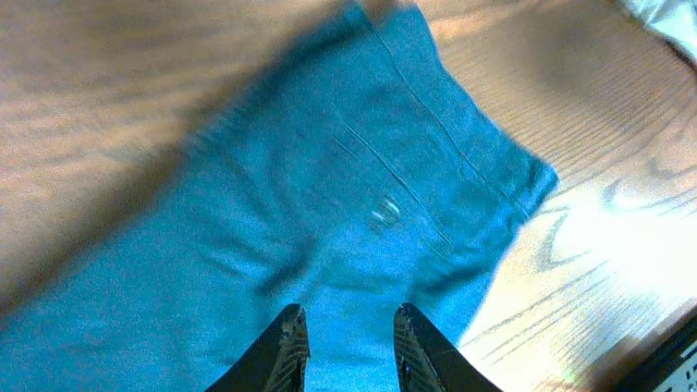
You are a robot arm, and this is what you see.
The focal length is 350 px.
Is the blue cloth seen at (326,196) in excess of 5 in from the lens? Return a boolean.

True

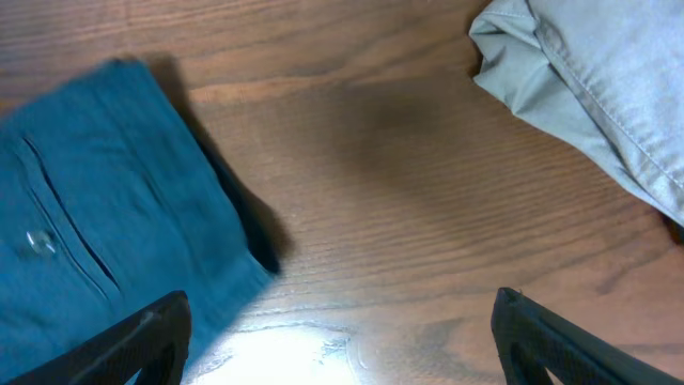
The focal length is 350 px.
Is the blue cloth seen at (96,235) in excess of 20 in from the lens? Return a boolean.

False

